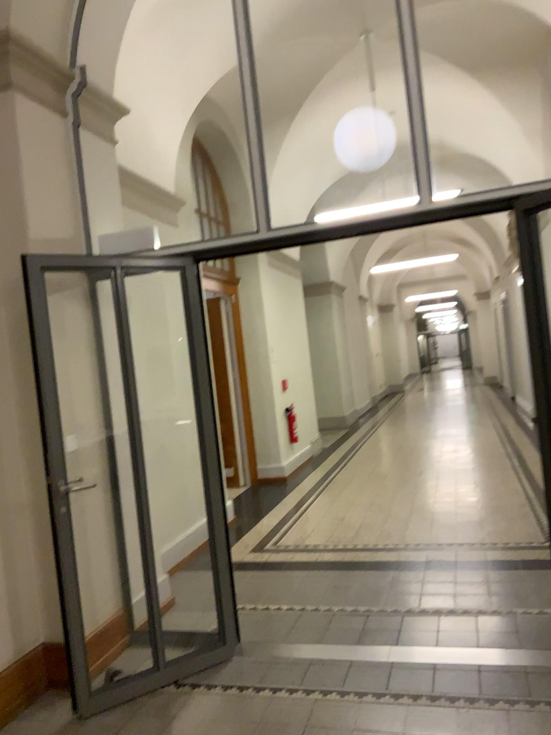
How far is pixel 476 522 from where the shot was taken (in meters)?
4.86

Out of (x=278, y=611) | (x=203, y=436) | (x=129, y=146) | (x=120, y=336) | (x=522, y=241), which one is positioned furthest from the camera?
(x=129, y=146)

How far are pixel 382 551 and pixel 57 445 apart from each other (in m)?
2.68

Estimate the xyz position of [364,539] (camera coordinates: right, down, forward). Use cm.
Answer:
(70, 140, 477)

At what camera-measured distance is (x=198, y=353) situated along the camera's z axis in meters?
3.22

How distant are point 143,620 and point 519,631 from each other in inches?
79.9

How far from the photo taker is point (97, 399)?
3408mm

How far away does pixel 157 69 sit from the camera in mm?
4941

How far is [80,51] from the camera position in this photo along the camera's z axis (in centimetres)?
353

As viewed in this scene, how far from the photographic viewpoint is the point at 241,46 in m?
3.20

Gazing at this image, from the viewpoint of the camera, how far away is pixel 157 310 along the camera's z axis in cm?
403

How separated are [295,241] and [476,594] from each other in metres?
2.34

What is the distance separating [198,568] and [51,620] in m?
1.59

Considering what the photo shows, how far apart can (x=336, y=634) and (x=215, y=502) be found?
957 mm

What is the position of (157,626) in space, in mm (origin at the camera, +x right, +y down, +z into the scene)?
(-595, 1361, 3131)

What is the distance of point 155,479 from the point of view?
4574 mm

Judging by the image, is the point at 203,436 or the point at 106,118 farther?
the point at 106,118

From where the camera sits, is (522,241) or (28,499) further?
(28,499)

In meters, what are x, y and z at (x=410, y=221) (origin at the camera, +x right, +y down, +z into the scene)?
(0.68, -0.69, 3.04)

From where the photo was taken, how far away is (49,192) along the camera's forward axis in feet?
10.7

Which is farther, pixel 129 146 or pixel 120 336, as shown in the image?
pixel 129 146

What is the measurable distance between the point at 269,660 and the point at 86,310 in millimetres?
2059

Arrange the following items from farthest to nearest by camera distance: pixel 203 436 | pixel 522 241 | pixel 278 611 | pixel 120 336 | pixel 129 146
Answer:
pixel 129 146
pixel 278 611
pixel 203 436
pixel 120 336
pixel 522 241
